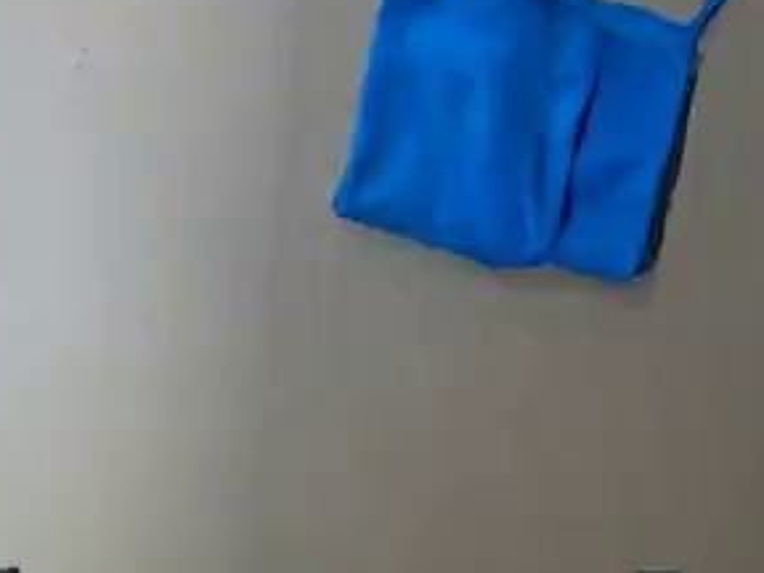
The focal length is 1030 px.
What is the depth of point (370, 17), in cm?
55.3
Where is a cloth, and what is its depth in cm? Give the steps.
Position in the image: (523, 99)
Edge pixels: (373, 49), (682, 123)
Apparent size = sqrt((682 - 373)^2 + (123 - 49)^2) = 318 px
Real size: about 16.9 cm
Distance = focal length * real size / apparent size = 1030 * 16.9 / 318 = 54.7 cm
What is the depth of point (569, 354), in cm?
57.2
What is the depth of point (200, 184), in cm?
56.9
